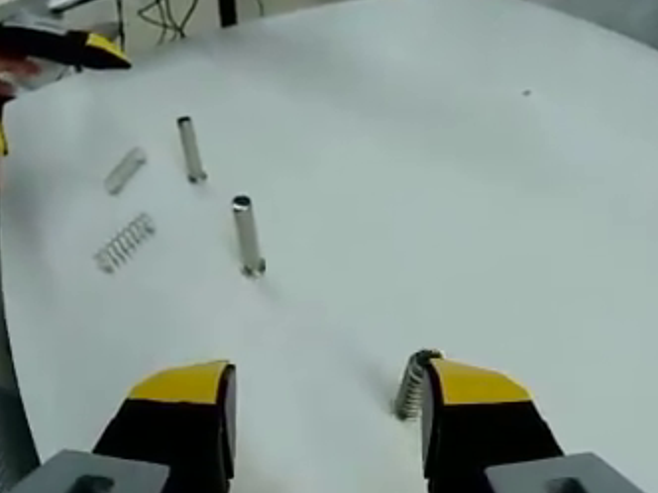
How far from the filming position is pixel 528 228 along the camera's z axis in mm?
300

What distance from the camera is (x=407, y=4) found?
0.793 metres

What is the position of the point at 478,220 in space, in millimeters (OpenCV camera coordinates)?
(115, -18, 308)

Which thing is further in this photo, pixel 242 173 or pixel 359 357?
pixel 242 173

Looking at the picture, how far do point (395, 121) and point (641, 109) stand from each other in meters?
0.396

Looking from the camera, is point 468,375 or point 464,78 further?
point 464,78

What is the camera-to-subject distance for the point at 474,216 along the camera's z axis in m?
0.311

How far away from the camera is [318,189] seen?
1.104 feet

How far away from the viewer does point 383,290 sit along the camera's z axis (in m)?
0.264

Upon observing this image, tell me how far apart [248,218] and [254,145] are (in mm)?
164

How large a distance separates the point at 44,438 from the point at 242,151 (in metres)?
0.293

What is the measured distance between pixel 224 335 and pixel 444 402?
6.99 inches

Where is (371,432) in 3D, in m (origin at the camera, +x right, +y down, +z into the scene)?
(0.022, 0.096, 0.199)

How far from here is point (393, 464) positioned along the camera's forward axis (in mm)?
186

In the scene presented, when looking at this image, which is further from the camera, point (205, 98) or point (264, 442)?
point (205, 98)

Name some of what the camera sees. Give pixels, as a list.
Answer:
- spring-covered pin (415, 385)

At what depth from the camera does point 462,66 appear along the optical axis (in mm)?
535

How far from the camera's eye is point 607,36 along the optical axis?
29.12 inches
